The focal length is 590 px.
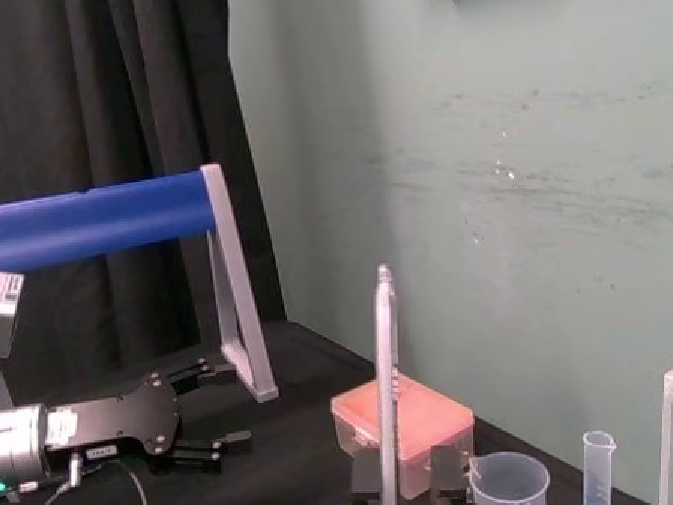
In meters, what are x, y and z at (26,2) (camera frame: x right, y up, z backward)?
(-0.574, 0.465, -1.128)

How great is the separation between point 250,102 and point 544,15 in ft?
3.097

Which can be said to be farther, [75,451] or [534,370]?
[534,370]

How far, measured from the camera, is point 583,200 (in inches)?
29.24

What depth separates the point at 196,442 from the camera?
1.501 feet

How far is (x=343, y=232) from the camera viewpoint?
129.6 centimetres

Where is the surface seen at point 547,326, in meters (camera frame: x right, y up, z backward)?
(0.311, -0.110, -0.853)

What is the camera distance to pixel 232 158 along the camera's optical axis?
1034 millimetres

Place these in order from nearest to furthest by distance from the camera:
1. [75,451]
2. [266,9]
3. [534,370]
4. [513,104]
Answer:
1. [75,451]
2. [513,104]
3. [534,370]
4. [266,9]

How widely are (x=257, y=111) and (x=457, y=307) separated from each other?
0.772m

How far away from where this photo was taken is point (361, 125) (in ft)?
3.710

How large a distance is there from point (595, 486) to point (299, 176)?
1135 millimetres

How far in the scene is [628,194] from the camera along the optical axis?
686 millimetres

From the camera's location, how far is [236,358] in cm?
80.0

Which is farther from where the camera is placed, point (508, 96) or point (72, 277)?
point (72, 277)

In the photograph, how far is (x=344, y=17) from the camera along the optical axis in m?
1.083

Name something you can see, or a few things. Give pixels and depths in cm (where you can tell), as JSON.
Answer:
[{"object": "thermometer", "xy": [388, 414]}, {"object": "curtain", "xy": [51, 68], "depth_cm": 114.9}]

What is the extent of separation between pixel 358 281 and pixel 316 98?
40.1 cm
